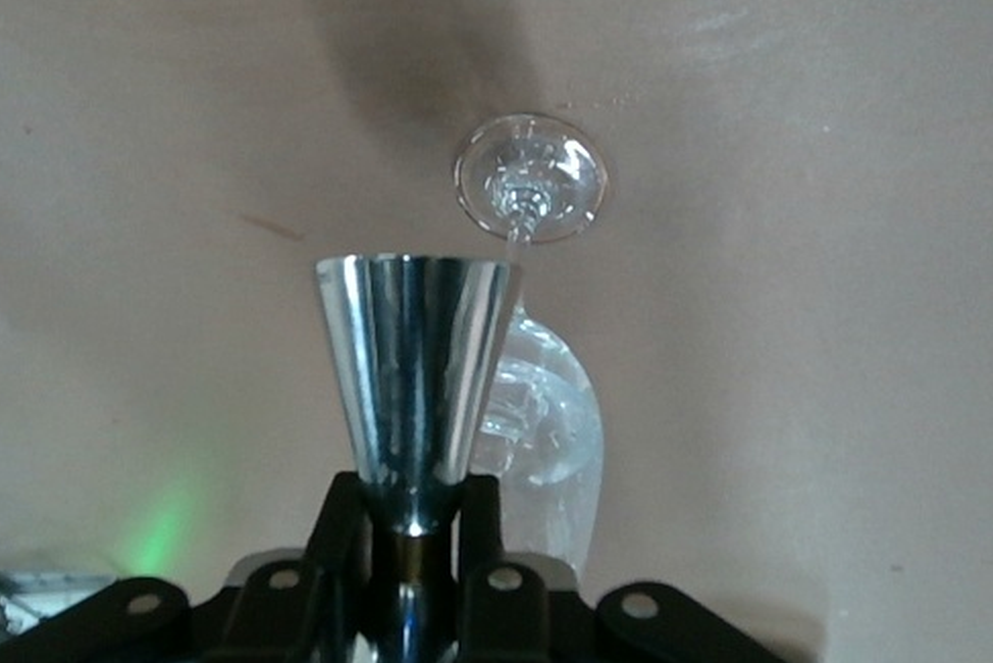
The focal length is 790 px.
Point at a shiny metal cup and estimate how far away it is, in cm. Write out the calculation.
Pixel: (419, 323)
Edges: (416, 256), (416, 535)
Apparent size = 535 - 256 = 279 px
Real size ~ 5.0 cm
Depth = focal length * real size / apparent size = 790 * 5.0 / 279 = 14.2 cm
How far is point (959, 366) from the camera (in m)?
0.385
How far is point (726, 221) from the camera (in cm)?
35.1
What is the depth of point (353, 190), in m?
0.374
